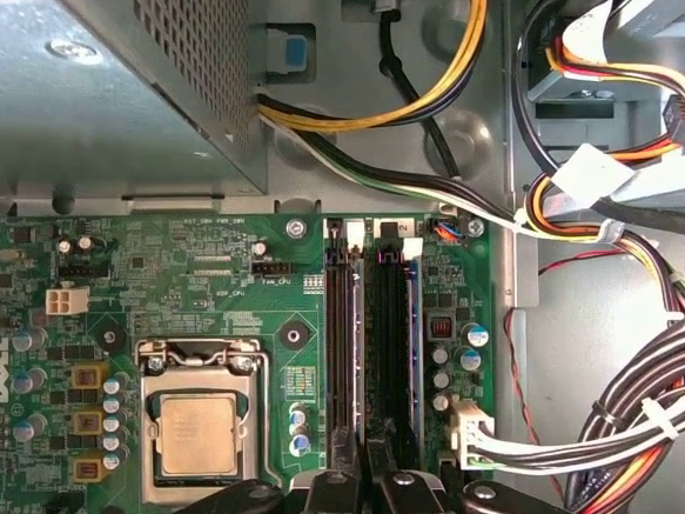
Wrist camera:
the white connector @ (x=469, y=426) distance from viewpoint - 166 mm
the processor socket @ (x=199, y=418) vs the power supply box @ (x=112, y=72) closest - The power supply box
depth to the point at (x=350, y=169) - 183 mm
